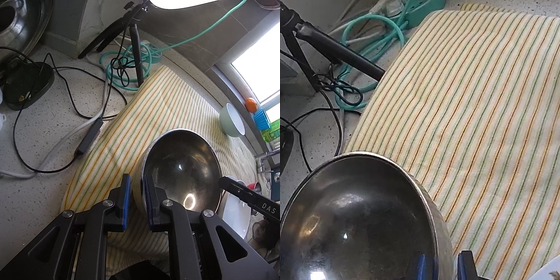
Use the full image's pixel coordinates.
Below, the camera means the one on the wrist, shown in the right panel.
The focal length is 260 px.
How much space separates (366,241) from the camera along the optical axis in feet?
0.532

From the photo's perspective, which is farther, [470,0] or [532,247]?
[470,0]

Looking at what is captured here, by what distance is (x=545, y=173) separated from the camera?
0.175 m

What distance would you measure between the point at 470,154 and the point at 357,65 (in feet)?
0.650

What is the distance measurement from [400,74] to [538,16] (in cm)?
18.1

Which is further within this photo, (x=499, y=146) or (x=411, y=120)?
(x=411, y=120)

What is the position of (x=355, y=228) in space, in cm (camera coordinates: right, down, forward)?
(-4.6, 6.0, 16.9)

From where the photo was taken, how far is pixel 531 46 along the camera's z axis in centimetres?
24.4

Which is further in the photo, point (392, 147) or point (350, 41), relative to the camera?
point (350, 41)

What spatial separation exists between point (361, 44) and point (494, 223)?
0.359 meters

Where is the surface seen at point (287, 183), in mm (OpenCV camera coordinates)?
(-214, 59, 372)

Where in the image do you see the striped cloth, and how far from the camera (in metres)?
(543, 136), 0.188 metres

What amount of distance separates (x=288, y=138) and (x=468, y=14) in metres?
0.346

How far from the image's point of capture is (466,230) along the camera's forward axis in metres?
0.185

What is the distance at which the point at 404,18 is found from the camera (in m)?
0.396

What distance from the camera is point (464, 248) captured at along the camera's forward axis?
0.178m

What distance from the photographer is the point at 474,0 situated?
0.386 metres

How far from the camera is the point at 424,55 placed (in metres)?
0.304
